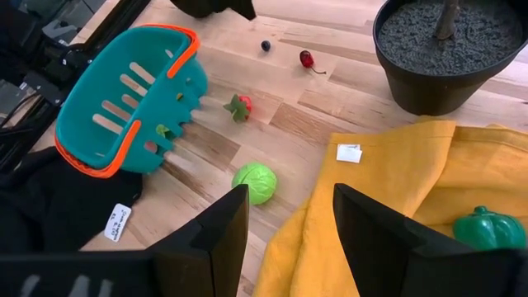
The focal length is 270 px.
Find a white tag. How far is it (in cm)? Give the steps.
Location: (121, 211)
Opposite edges: (110, 238), (123, 205)
Size in pixels = √((123 - 110)² + (238 - 205)²) = 35 px
Actual size ≈ 5.0 cm
Depth = focal length · actual size / size in pixels = 270 · 5.0 / 35 = 38.6 cm
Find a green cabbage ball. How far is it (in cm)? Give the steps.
Location: (256, 174)
Opposite edges: (241, 168), (271, 196)
Size in pixels = √((271 - 241)² + (196 - 168)²) = 41 px
Actual size ≈ 4.7 cm
Depth = focal length · actual size / size in pixels = 270 · 4.7 / 41 = 31.0 cm
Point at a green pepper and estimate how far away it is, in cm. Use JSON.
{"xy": [488, 230], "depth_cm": 21.1}
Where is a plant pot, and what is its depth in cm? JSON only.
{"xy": [427, 94], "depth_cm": 25.2}
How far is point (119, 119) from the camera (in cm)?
45.6
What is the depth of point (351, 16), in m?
0.405
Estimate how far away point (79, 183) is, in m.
0.434
